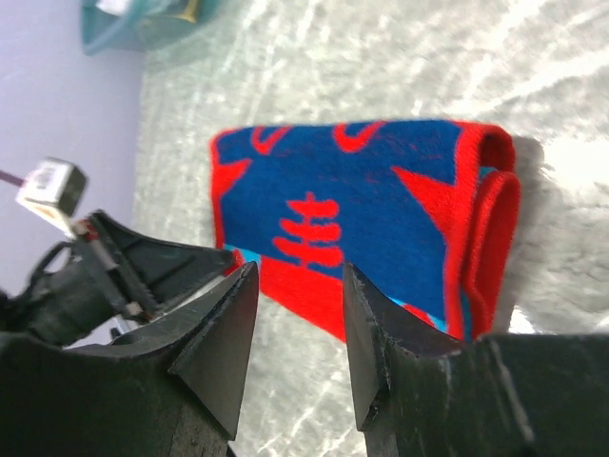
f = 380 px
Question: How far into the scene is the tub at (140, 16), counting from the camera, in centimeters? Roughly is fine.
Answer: Around 36 cm.

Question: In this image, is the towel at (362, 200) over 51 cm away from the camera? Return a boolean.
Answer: False

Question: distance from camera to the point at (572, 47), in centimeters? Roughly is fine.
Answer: Around 15 cm.

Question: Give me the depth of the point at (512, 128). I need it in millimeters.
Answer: Around 166 mm.

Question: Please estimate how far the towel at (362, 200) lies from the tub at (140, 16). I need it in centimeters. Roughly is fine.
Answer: Around 31 cm.

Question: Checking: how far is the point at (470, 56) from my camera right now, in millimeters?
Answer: Around 181 mm.

